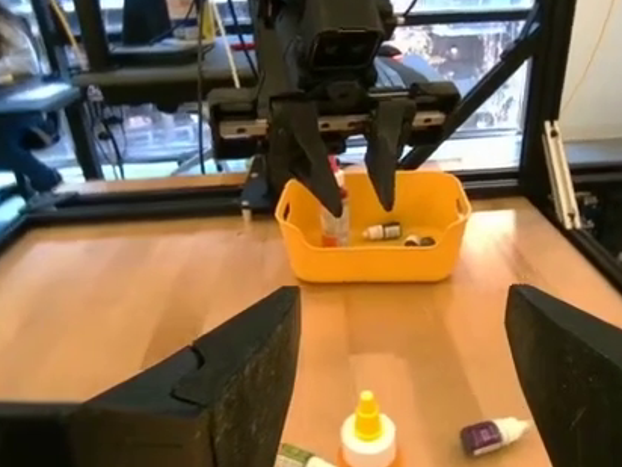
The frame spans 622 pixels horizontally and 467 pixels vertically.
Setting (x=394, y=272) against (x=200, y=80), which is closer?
(x=394, y=272)

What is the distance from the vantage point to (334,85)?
344 mm

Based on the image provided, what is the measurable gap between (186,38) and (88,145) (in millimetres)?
1078

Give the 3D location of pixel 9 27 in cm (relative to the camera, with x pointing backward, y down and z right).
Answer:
(-236.9, -96.7, -141.1)

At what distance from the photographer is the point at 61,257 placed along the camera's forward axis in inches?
24.65

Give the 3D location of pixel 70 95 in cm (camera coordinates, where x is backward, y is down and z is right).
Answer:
(-190.2, -52.1, -90.8)

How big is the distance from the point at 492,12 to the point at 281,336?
357.9 cm

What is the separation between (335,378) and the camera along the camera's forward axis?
16.17 inches

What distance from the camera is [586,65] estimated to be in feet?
9.16

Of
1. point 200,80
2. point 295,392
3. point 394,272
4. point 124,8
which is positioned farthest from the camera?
point 124,8

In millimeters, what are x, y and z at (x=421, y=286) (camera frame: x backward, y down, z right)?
(-519, 57, 120)

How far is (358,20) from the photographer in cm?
30.8

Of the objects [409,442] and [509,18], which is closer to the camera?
[409,442]

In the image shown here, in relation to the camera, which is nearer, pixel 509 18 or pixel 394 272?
pixel 394 272

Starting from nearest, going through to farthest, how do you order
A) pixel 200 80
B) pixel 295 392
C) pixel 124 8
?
pixel 295 392, pixel 200 80, pixel 124 8

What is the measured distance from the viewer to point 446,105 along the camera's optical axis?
36.4 cm

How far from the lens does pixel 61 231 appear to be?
69.0 cm

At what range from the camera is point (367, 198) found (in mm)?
615

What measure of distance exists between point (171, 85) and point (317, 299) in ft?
2.13

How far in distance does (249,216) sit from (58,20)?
2.92 metres

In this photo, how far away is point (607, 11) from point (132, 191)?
298.6 cm

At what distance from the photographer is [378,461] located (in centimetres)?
23.7

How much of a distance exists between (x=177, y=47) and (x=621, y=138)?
3.00 meters
